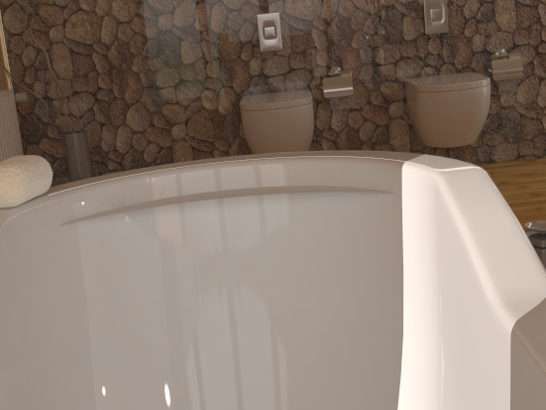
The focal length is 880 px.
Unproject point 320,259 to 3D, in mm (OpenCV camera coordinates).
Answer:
(90, 103, 1672)

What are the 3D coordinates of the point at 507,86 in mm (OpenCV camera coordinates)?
(1221, -615, 4626)

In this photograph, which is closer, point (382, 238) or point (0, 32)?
point (382, 238)

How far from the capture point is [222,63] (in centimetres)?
474

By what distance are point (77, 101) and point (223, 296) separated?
3304 millimetres

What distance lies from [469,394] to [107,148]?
3.83 metres

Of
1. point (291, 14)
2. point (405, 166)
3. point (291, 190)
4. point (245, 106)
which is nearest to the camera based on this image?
point (405, 166)

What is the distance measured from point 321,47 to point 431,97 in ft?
2.39

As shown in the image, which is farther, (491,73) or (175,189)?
(491,73)

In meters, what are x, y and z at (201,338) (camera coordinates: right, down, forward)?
(-0.14, 0.26, 1.71)

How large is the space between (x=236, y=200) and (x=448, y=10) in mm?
3297

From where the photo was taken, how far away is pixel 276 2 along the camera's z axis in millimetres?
4667

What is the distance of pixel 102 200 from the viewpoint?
63.9 inches

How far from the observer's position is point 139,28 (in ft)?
15.4

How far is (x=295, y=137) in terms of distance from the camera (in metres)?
4.39

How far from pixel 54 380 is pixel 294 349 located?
461mm

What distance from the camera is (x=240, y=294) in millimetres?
1716

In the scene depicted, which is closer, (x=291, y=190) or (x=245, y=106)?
(x=291, y=190)

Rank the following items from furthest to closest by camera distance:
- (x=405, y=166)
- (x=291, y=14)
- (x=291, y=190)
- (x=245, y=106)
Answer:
(x=291, y=14) > (x=245, y=106) > (x=291, y=190) > (x=405, y=166)

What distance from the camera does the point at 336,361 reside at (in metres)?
1.66

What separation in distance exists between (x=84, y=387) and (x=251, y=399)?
325 millimetres

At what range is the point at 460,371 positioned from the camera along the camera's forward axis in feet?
4.26

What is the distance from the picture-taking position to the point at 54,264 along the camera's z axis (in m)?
1.54
